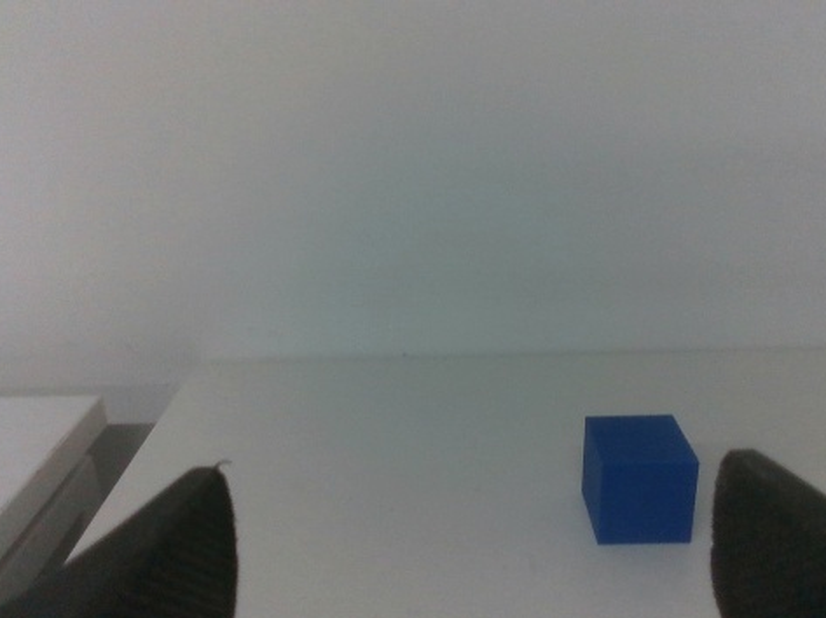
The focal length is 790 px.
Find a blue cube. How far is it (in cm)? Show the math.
Pixel: (640, 456)
Endpoints: (640, 416), (640, 542)
Apparent size = 542 - 416 = 126 px
Real size: about 6.9 cm
Depth = focal length * real size / apparent size = 790 * 6.9 / 126 = 43.3 cm
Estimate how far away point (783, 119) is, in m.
0.589
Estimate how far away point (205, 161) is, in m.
0.601
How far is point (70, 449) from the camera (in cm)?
55.1
